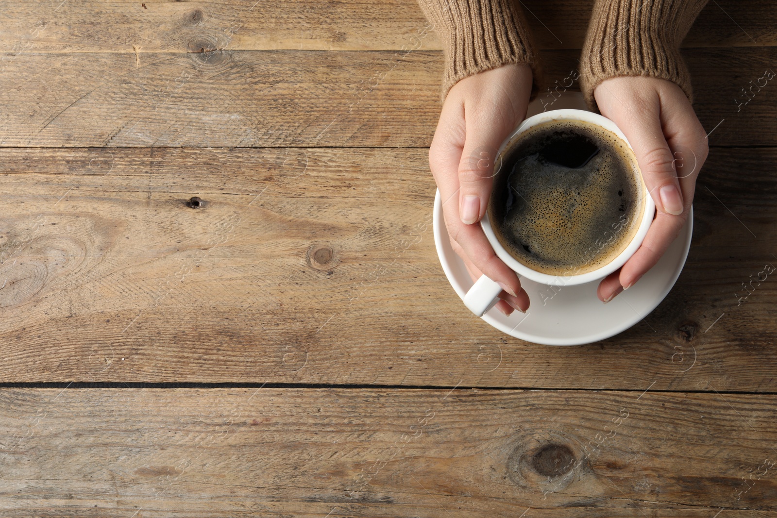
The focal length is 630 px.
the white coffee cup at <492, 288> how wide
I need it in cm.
8.3cm
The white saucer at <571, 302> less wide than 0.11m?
No.
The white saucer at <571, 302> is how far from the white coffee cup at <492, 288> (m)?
It comes to 0.064m.
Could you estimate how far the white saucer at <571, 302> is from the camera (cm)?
Looks like 36.8cm.
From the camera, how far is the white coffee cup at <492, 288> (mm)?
Roughly 332mm from the viewpoint.
